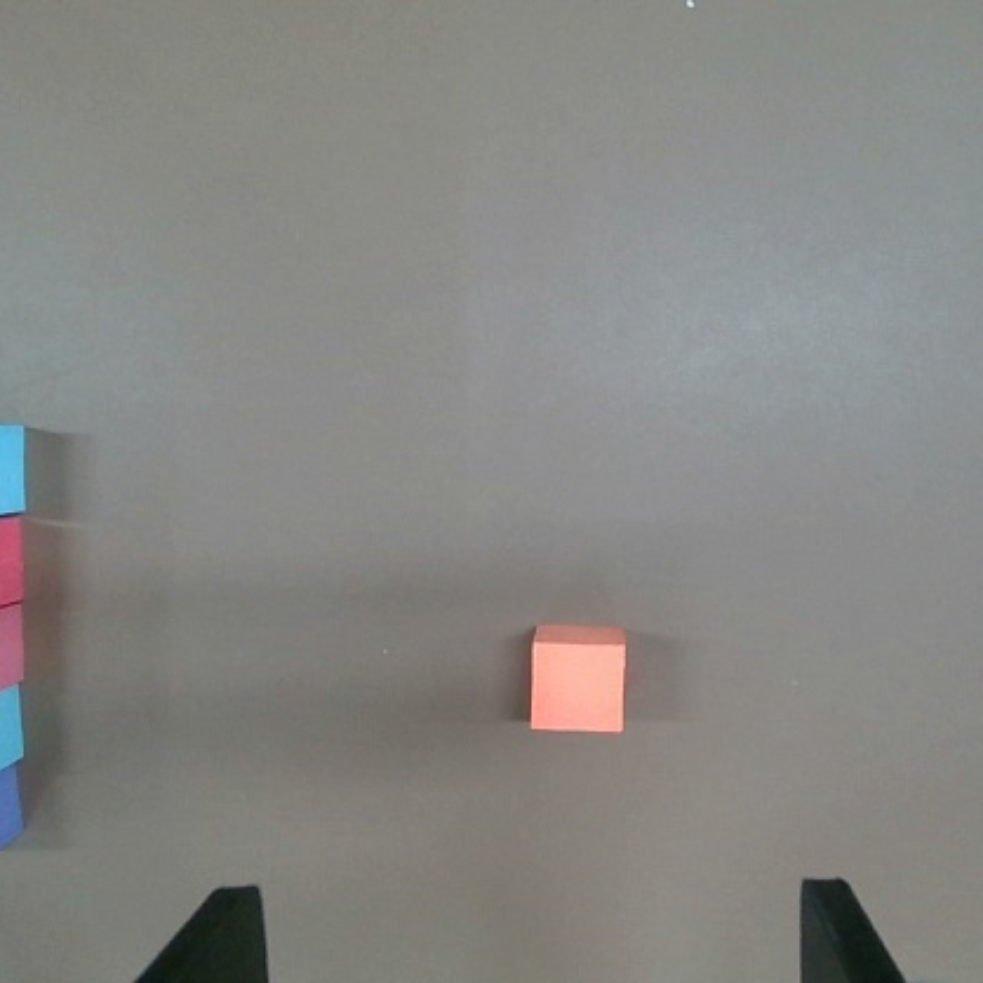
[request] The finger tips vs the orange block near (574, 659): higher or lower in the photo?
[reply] The finger tips are lower in the photo.
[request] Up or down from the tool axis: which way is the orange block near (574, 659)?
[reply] It's down in the gripper's frame.
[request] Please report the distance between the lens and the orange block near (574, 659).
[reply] Looks like 60.4 cm.
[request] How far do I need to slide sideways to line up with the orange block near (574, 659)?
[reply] Something like 0.3 cm right.
